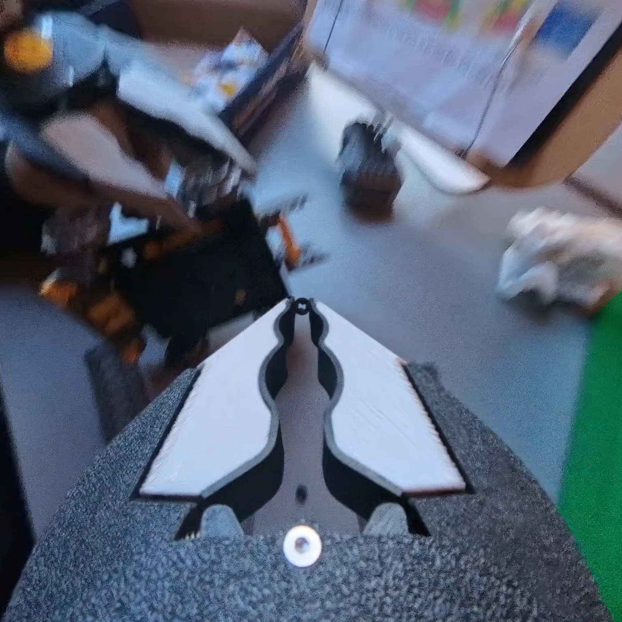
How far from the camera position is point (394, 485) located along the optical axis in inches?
2.46

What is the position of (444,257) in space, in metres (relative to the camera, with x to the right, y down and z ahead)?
(0.130, -0.050, 0.329)

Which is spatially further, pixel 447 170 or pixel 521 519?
pixel 447 170

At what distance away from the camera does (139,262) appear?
0.212m

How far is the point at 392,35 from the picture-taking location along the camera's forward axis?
13.10 inches

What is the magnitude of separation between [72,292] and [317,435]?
0.195 metres

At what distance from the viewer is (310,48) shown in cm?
40.3

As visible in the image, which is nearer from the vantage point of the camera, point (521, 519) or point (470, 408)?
point (521, 519)

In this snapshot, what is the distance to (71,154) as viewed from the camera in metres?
0.183

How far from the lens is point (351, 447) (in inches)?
2.76

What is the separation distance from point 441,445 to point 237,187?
172 mm

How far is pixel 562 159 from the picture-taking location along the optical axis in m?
0.263

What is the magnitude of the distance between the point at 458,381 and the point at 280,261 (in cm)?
17.1

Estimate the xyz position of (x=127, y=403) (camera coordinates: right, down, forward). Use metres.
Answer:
(-0.151, 0.077, 0.259)

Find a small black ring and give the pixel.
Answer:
(300,305)

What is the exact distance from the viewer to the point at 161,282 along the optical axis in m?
0.222

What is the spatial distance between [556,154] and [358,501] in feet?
1.014

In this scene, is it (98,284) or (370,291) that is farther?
(370,291)
